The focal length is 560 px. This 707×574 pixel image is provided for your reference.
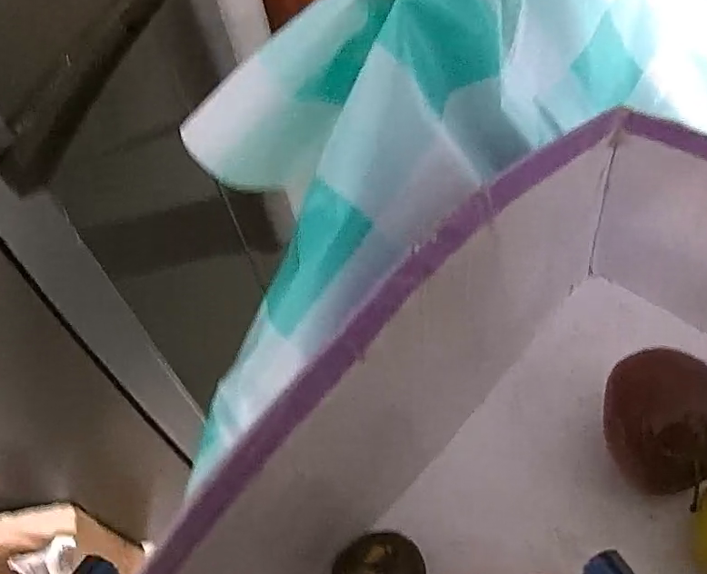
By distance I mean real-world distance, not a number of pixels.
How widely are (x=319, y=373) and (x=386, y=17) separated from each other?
0.474ft

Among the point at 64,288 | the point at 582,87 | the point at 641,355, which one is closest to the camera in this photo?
the point at 641,355

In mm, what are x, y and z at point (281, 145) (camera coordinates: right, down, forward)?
(-34, -68, 260)

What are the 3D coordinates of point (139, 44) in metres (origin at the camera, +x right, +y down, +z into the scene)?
(-0.238, -0.290, 0.569)

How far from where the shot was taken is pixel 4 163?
345mm

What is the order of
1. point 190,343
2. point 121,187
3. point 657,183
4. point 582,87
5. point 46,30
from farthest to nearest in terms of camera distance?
1. point 190,343
2. point 121,187
3. point 46,30
4. point 582,87
5. point 657,183

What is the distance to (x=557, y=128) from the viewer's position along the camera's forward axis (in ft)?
0.957

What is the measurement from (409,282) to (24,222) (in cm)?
33.2

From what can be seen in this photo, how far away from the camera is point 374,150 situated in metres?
0.214

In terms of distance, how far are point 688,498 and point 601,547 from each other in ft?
0.178

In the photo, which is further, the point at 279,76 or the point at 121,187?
the point at 121,187

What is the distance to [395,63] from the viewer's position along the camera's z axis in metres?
0.211

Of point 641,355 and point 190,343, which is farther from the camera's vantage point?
point 190,343

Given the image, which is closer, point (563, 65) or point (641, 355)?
point (641, 355)

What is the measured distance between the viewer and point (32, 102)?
0.353 metres

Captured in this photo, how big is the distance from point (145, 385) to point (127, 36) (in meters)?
0.388

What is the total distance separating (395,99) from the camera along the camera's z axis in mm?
214

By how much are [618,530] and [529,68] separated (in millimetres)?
230

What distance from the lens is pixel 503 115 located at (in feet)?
0.823

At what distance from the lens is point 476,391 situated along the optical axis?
0.891ft

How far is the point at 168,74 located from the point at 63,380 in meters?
0.410

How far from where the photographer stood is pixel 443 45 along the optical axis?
219 millimetres

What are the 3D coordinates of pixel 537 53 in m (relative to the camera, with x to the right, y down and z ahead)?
(0.094, -0.127, 0.266)
